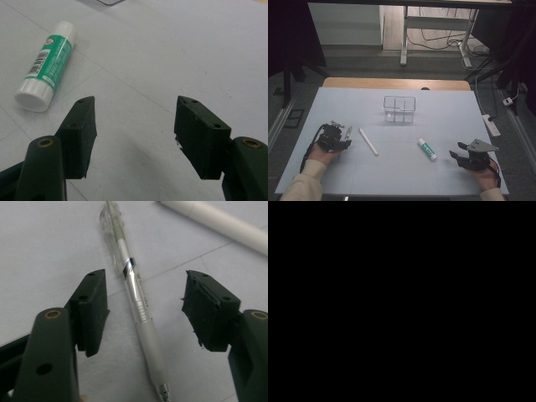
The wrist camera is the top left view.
Prompt: Tell me which of point x=115, y=171 and point x=214, y=151 sits nearer to the lens.
Response: Point x=214, y=151

Prompt: Any idea how far the glue stick at x=46, y=66 is from point x=201, y=167 in centimetres?
Response: 12.8 centimeters

Prompt: Given point x=55, y=96 and point x=214, y=90, return the one closer to the camera.
Response: Point x=55, y=96

